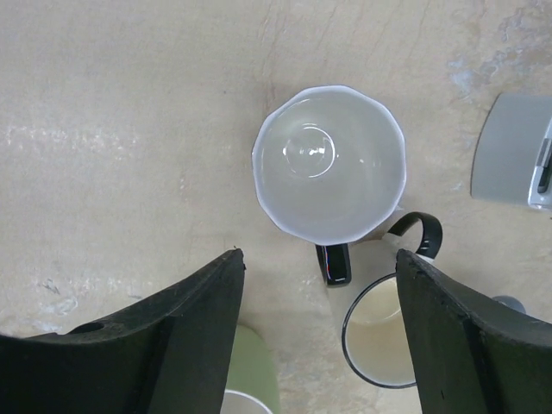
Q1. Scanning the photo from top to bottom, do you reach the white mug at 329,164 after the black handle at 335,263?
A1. no

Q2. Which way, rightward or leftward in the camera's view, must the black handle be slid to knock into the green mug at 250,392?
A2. leftward

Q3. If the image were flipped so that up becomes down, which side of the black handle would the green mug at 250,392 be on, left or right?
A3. left

